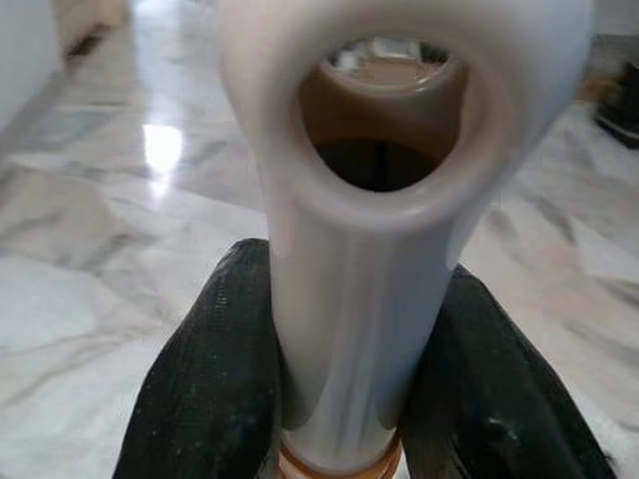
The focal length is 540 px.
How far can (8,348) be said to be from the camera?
3.067 ft

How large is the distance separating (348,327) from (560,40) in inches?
1.78

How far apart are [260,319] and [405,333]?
1.9cm

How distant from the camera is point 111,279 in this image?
3.555ft

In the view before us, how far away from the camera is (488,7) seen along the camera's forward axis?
64 millimetres

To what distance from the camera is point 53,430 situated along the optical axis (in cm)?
84.0

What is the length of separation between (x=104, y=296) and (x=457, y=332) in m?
1.076

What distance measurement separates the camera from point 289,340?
0.069 metres

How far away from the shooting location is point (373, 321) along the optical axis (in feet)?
0.207

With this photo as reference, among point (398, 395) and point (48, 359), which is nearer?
point (398, 395)

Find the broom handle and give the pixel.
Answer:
[364,252]

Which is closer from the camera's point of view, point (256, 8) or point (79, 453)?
point (256, 8)

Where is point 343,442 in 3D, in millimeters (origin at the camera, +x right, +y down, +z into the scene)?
(4, 31, 82)

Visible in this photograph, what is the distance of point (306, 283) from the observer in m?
0.062

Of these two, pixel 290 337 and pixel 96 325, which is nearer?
pixel 290 337

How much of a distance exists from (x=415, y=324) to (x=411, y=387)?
16 millimetres

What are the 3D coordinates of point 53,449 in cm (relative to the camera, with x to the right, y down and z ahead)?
(-41.4, 32.7, 82.2)

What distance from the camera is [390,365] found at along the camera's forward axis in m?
0.069
